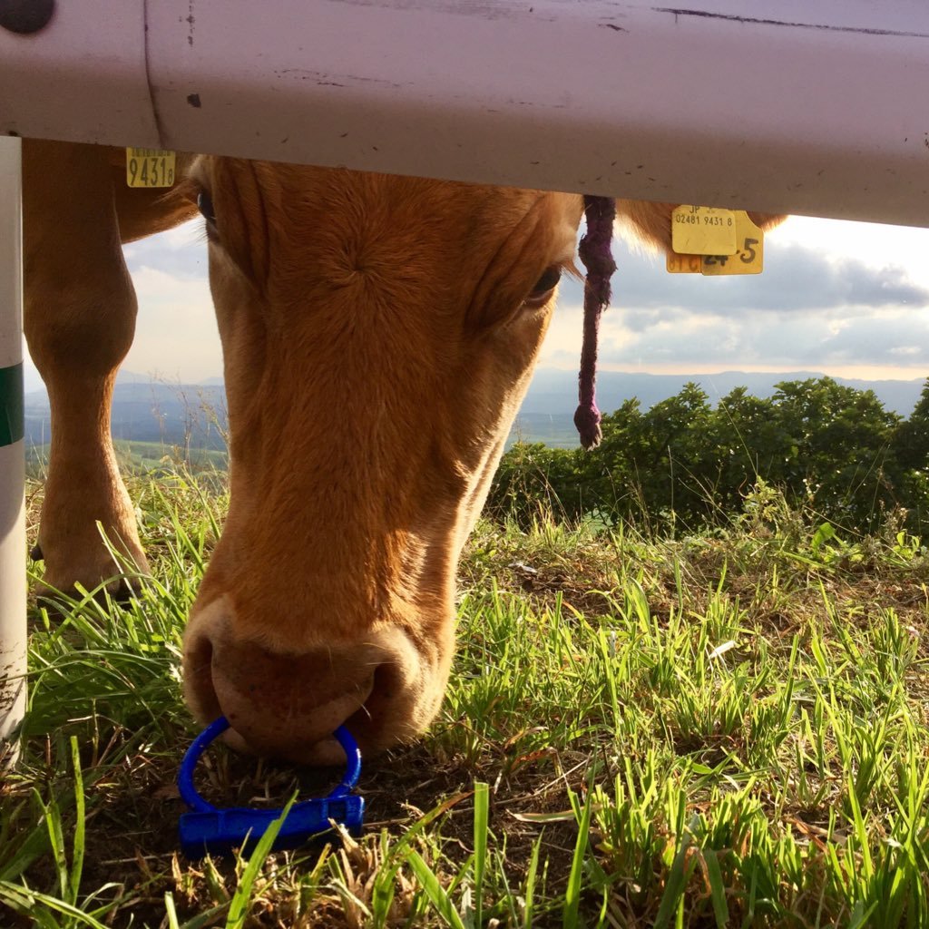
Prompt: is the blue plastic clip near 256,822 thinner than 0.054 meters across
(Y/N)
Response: N

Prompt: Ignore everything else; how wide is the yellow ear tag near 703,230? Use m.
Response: Around 0.06 meters

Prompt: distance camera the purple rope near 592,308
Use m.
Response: Around 1.30 meters

